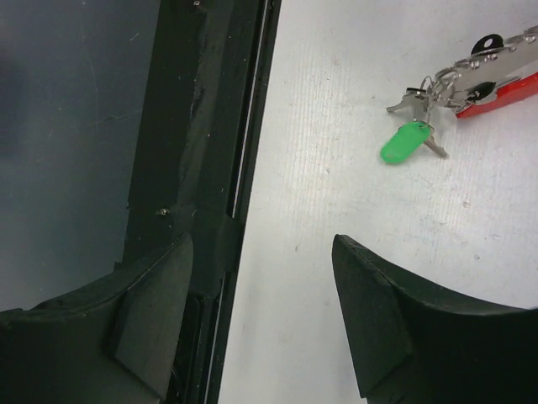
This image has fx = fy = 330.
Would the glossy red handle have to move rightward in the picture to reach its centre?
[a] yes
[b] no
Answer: [b] no
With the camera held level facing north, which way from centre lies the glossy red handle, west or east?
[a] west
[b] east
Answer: [b] east
